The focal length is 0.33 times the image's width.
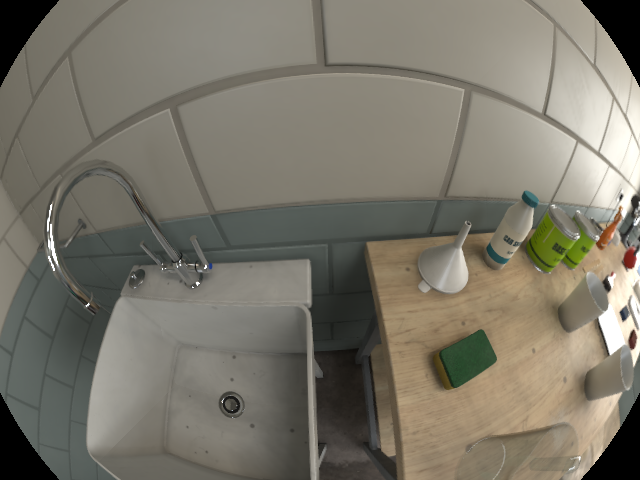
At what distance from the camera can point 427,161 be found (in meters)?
0.313

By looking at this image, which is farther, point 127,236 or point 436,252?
point 127,236

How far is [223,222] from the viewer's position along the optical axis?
39.5 cm

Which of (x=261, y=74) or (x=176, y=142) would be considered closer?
(x=261, y=74)

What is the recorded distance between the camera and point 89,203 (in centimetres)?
31.1

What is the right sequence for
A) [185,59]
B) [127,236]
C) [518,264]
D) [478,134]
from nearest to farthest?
[185,59] → [478,134] → [518,264] → [127,236]

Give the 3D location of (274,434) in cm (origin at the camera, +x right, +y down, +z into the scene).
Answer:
(-13.0, 55.4, 41.9)

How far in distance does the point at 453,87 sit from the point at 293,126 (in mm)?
251

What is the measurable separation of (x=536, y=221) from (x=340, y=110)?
2.212 ft

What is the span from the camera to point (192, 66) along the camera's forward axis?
7.30 inches

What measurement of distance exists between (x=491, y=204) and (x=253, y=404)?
0.833 meters

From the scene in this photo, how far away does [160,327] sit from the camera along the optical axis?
20.50 inches

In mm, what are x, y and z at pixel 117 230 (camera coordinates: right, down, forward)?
(-538, -25, 386)

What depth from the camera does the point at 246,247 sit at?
452 millimetres

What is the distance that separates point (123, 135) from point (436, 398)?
666mm

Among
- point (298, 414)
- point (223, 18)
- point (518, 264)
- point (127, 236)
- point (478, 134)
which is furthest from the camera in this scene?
point (298, 414)

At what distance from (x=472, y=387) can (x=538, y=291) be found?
305 millimetres

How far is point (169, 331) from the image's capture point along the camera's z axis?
53.6 centimetres

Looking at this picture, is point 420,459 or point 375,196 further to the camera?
point 375,196

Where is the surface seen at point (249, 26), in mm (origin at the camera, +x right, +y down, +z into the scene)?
(-88, -266, 160)

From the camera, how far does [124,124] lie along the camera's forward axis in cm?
21.8

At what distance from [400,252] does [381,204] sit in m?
0.111

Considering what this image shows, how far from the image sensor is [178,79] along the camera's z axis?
0.194 meters
